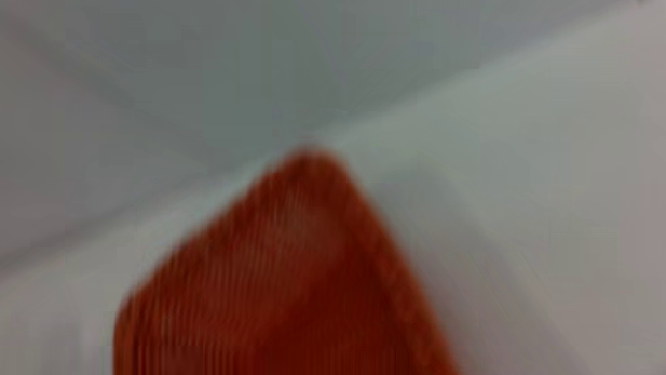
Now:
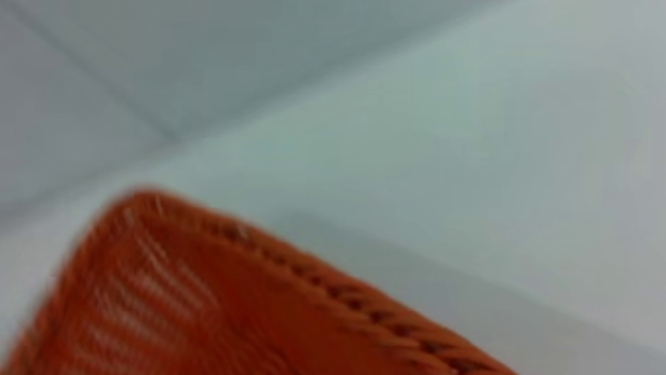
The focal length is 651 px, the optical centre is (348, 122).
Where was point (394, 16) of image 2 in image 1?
[417, 76]
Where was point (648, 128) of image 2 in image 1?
[636, 173]
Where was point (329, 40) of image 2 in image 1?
[362, 98]
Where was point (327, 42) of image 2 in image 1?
[360, 100]
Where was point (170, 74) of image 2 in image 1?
[226, 134]
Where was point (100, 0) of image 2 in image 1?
[168, 81]
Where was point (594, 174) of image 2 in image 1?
[593, 215]
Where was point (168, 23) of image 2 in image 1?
[225, 94]
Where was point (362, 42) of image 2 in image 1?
[390, 98]
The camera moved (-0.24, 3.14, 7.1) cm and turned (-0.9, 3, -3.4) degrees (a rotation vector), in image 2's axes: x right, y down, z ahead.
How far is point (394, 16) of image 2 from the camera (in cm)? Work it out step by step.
Match in image 1: (417, 76)
Lens distortion: small
Corrected for the turn = (417, 76) rotated by (0.9, -3, 3.4) degrees = (386, 69)
Parallax in y = 69 - 16 = 53 px
Pixels from centre = 69 - 122 = -53 px
Depth = (focal length * move down - pixels from centre * move ahead) / parallax = (651 * 3.14 - (-53) * 7.1) / 53 = (2044.14 - (-376.3)) / 53 = 2420.44 / 53 = 45.7 cm
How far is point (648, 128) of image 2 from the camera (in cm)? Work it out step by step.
Match in image 1: (636, 173)
Lens distortion: small
Corrected for the turn = (636, 173) rotated by (0.9, -3, 3.4) degrees = (593, 177)
Parallax in x = 593 - 648 = -55 px
Pixels from centre = 593 - 348 = 245 px
Depth = (focal length * move right - pixels from centre * move ahead) / parallax = (651 * (-0.24) - 245 * 7.1) / (-55) = (-156.24 - 1739.5) / (-55) = -1895.74 / (-55) = 34.5 cm
